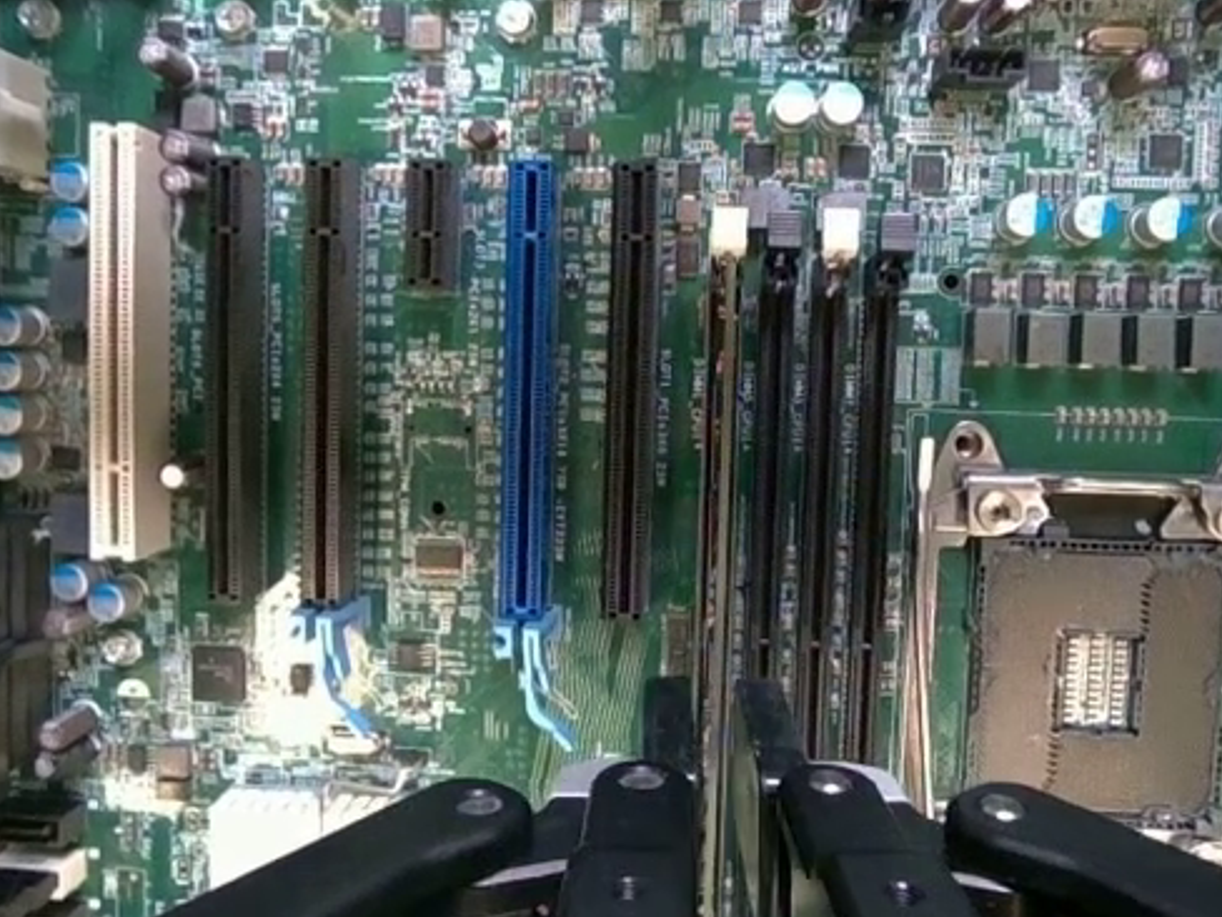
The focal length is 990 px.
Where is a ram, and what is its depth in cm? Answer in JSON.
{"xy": [722, 522], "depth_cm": 19.8}
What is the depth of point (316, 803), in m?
0.204
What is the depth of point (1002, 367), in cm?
19.5
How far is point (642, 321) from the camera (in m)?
0.194
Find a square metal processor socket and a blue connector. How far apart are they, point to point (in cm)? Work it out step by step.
Square metal processor socket: pixel (1100, 657), depth ≈ 19.6 cm
Blue connector: pixel (524, 394), depth ≈ 19.4 cm
Gap in the image plane ≈ 12.6 cm
Depth gap = 19.6 - 19.4 = 0.2 cm
Straight-line distance = √(gap in the image plane² + depth gap²) = √(12.6² + 0.2²) = 12.6 cm
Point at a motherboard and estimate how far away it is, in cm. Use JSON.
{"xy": [439, 497], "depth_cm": 20.3}
